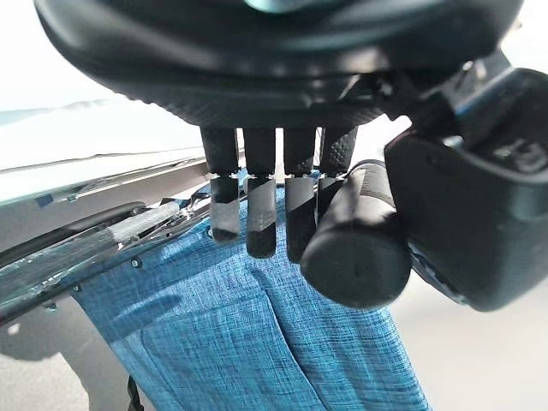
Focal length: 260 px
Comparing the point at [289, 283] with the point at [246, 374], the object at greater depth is the point at [246, 374].
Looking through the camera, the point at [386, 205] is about 7.8 centimeters away.
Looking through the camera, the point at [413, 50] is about 4.6 centimeters away.
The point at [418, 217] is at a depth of 6.6 centimeters.
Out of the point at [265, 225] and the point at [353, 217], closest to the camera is the point at [353, 217].
